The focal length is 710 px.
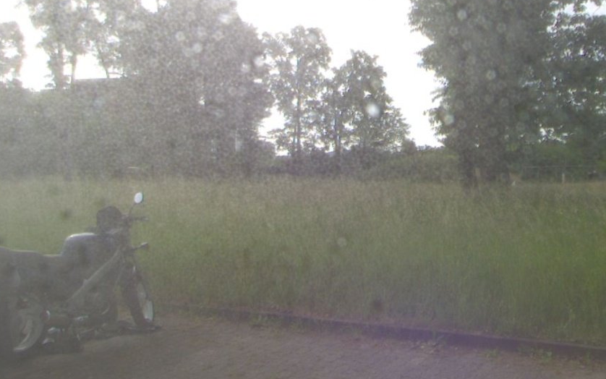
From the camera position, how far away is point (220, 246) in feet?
27.4

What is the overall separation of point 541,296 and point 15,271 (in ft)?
14.8

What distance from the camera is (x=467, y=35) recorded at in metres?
20.0

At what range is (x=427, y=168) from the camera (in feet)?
248

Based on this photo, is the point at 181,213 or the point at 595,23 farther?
the point at 595,23

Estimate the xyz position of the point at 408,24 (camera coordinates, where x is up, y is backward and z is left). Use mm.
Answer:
(6522, -28912, -4328)

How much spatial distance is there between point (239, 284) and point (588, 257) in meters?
3.57

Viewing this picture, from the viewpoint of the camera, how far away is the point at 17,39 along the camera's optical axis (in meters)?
75.6

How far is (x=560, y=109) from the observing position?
2701 centimetres

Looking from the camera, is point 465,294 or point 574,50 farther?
point 574,50

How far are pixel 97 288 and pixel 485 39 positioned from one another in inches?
640

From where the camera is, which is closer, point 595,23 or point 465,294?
point 465,294

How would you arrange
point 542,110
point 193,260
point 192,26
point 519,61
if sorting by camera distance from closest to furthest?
point 193,260
point 519,61
point 542,110
point 192,26

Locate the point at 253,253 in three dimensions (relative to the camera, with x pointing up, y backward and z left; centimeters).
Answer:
(-68, -790, 54)

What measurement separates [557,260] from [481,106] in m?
14.8

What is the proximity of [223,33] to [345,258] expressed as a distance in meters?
47.3

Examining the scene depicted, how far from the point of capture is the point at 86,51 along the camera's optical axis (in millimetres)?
58342

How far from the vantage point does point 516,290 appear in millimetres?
6582

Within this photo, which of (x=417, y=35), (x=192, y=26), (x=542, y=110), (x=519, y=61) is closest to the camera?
(x=519, y=61)

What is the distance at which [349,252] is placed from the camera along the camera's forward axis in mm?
8019

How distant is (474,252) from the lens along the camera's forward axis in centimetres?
757

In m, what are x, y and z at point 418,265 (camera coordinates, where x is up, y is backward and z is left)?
(-0.76, -7.38, -1.21)

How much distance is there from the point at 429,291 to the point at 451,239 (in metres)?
0.83
